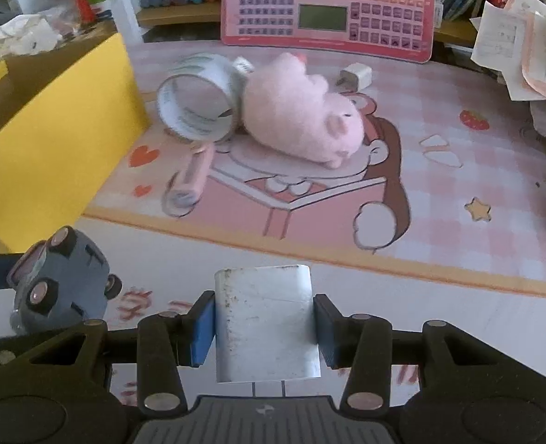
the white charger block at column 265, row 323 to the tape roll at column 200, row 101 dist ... 12.8 inches
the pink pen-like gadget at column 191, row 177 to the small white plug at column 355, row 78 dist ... 8.6 inches
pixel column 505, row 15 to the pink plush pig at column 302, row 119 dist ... 14.6 inches
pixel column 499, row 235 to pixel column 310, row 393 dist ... 7.7 inches
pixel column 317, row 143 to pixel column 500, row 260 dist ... 6.9 inches
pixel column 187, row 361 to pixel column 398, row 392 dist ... 5.6 inches
